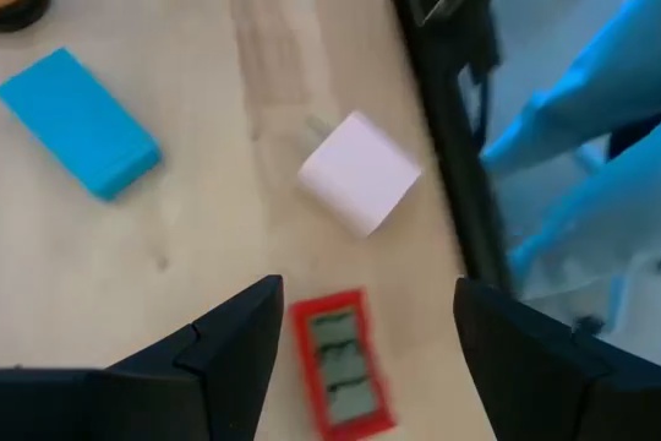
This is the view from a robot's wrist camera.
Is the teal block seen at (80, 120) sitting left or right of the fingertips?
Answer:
left
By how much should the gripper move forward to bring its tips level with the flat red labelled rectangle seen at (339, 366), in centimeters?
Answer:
4.5 centimeters
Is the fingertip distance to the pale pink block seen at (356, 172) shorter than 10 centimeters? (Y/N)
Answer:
Y
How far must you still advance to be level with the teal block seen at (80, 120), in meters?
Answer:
0.077 meters
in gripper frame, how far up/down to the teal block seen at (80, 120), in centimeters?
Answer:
up by 4.0 centimeters
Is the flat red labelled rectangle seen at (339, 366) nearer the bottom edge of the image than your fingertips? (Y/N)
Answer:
Y
